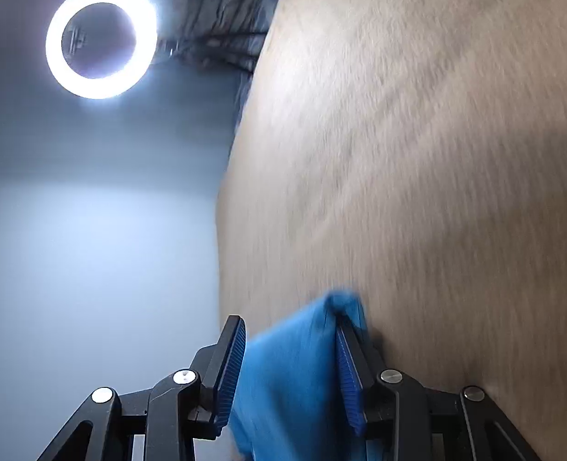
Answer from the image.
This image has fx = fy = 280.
Operator: If you measured straight from point <487, 114> to point <66, 200> with a ruler, what would you get?
Robot: 885 mm
Operator: What's the distance to point <487, 114> from the camera position?
Robot: 65 mm
Operator: Would you say point <428, 143> or point <66, 200> is farther from the camera?
Robot: point <66, 200>
Operator: How much distance separates the camera from point <134, 316>?
Robot: 569 mm
Operator: camera to point <226, 353> distance pls
Robot: 90 mm
